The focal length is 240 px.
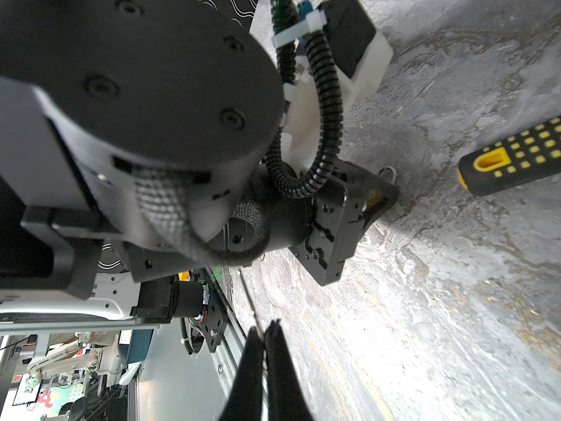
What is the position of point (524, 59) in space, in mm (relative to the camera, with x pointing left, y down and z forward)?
(-159, -93, 164)

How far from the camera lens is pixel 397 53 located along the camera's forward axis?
0.787 feet

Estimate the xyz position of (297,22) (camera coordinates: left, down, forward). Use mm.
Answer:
(-7, -79, 104)

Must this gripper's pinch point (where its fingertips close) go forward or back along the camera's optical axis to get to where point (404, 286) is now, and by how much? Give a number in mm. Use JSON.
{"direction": "forward", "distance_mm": 100}

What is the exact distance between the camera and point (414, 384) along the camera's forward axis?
0.584ft

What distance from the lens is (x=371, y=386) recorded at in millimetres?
200

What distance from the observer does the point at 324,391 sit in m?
0.233

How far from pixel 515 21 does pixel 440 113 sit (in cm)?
6.4

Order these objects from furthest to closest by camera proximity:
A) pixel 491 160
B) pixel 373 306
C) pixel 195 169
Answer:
pixel 373 306 > pixel 491 160 > pixel 195 169

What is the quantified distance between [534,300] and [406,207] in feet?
0.286

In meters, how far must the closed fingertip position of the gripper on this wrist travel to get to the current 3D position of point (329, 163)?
0.076

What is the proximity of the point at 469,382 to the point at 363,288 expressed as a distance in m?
0.084

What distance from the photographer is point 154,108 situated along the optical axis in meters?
0.047

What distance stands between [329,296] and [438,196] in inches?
5.20

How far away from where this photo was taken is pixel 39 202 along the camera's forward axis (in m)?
0.066

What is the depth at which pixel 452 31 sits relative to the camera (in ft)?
0.663

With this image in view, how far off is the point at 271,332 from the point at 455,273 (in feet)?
0.490

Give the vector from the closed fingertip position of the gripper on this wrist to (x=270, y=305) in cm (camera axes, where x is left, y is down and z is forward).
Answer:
(0.7, 7.1, 22.4)

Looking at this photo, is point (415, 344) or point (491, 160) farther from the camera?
point (415, 344)

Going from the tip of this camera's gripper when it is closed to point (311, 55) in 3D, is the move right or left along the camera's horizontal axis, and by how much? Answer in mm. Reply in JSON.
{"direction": "right", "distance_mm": 21}

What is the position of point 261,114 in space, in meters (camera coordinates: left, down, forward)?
(0.005, -0.023, 0.059)

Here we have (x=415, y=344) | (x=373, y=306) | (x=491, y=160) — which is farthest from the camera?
(x=373, y=306)

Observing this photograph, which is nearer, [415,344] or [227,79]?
[227,79]

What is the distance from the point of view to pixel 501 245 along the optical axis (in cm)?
15.6

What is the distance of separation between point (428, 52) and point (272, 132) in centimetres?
23.3

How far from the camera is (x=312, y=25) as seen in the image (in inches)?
3.98

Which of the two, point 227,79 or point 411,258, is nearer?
point 227,79
